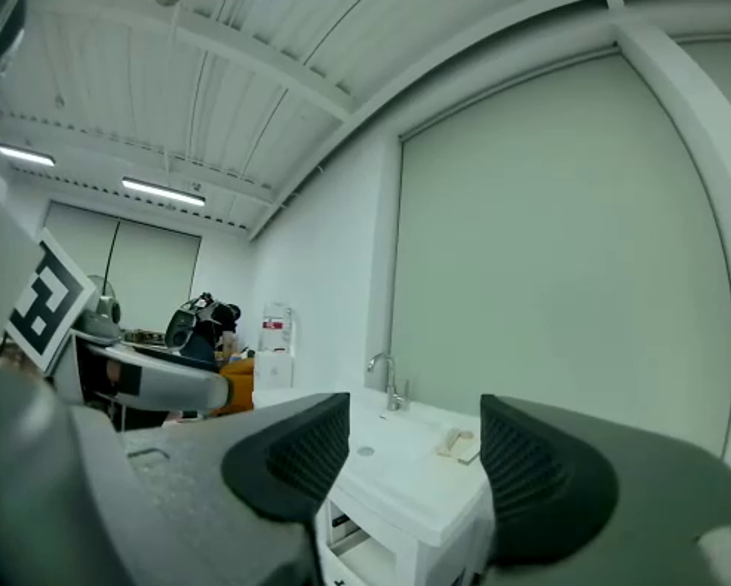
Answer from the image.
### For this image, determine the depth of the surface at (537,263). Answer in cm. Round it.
Roughly 71 cm.

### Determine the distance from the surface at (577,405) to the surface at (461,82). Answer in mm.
Roughly 1737 mm.

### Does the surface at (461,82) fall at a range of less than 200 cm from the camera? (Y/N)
Y.

